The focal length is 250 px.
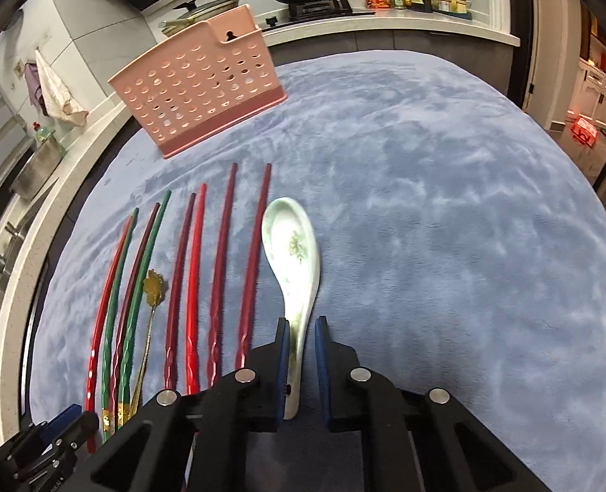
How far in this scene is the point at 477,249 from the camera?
12.6cm

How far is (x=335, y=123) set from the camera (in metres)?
0.224

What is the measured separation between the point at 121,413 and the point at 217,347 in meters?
0.103

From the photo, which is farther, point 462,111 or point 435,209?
point 462,111

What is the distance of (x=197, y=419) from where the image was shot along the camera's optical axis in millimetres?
60

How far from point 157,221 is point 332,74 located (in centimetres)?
30.6

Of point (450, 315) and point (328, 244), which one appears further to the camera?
point (328, 244)

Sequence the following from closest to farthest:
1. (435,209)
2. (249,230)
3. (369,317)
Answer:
1. (369,317)
2. (435,209)
3. (249,230)

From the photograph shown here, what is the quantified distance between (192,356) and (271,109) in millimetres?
277

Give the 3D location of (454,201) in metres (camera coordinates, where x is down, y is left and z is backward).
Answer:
(-0.031, -0.101, -0.148)

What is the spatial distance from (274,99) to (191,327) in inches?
11.17

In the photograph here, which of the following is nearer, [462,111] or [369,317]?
[369,317]

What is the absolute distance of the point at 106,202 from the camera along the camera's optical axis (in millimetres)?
293

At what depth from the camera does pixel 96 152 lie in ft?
1.421

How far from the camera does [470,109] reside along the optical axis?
20.1cm

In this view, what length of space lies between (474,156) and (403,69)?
0.221 meters

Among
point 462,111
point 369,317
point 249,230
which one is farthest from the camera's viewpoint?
point 462,111

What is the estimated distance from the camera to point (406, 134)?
0.636ft

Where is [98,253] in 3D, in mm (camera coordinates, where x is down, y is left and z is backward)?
(3, 234, -225)

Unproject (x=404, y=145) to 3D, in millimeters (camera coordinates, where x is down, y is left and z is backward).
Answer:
(-83, -82, -187)

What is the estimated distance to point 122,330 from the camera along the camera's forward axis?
6.21 inches

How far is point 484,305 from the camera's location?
0.108 metres
